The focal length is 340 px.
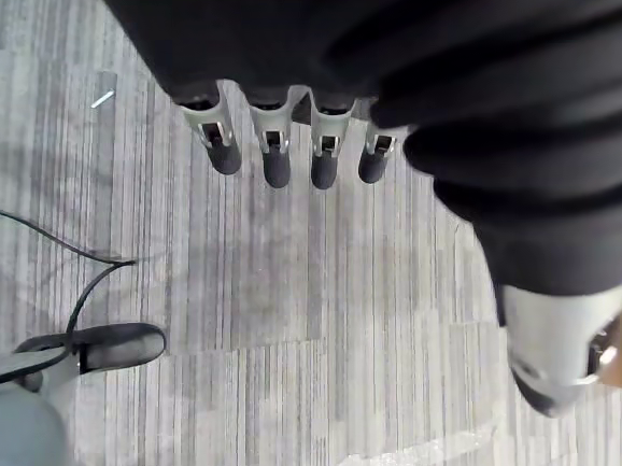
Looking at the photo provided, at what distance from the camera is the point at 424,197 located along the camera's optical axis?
0.77m

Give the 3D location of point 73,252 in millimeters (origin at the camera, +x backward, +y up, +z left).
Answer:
(-527, -31, 372)

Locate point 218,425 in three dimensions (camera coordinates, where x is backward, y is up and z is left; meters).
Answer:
(-0.583, -0.347, 0.165)

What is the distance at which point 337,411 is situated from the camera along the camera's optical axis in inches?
26.01

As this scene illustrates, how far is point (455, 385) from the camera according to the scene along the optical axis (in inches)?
31.04

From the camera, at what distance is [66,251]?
524 millimetres

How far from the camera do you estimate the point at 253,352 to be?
0.61 m

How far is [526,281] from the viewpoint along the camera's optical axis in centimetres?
10.8

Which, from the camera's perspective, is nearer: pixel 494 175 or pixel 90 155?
pixel 494 175

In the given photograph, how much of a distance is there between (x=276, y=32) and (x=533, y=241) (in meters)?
0.08

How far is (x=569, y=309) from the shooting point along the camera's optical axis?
12.1cm

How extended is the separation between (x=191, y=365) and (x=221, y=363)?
0.167 feet

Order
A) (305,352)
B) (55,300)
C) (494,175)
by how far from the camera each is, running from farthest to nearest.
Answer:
1. (305,352)
2. (55,300)
3. (494,175)

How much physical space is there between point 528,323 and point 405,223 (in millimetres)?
623

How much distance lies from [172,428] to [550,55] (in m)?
0.68

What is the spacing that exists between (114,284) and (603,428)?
153.1 cm

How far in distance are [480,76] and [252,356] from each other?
0.62m

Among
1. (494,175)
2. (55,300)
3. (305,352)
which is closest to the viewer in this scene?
(494,175)

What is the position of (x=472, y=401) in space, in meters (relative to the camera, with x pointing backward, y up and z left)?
(-0.810, -0.429, -0.411)

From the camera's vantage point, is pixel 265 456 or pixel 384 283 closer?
pixel 265 456

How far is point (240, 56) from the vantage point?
8.7cm

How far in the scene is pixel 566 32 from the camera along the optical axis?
5.2 centimetres

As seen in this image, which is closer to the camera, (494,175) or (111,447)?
(494,175)
